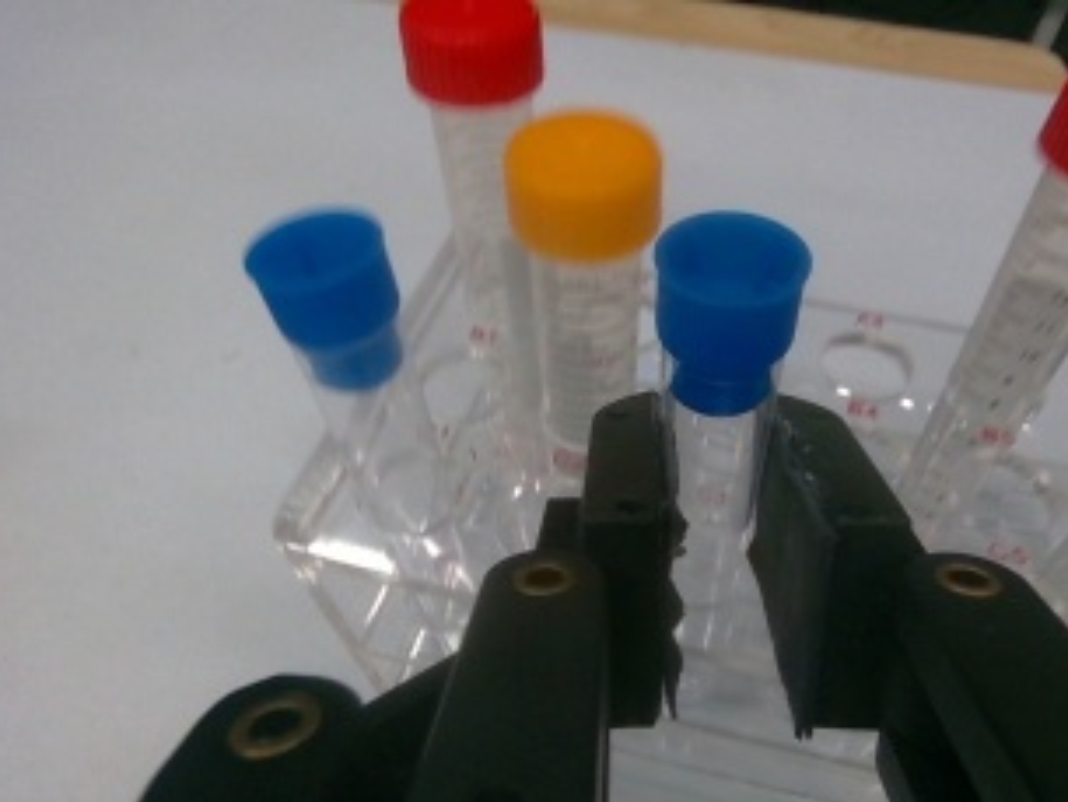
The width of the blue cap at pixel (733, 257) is 1.3 centimetres.
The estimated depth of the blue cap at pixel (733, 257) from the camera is 7.3 centimetres.
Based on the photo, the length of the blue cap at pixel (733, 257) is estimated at 2.0 centimetres.
